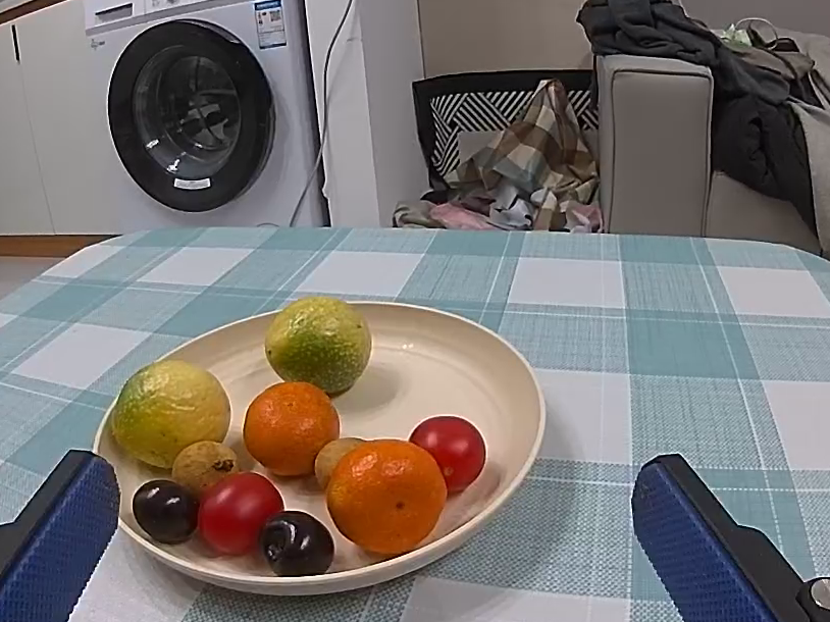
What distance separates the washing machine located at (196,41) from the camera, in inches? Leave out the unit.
51.3
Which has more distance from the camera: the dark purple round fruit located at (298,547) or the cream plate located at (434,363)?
cream plate
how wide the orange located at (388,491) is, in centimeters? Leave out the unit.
4.0
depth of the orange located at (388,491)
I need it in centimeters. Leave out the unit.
19.9
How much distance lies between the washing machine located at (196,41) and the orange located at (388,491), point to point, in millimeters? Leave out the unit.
1341
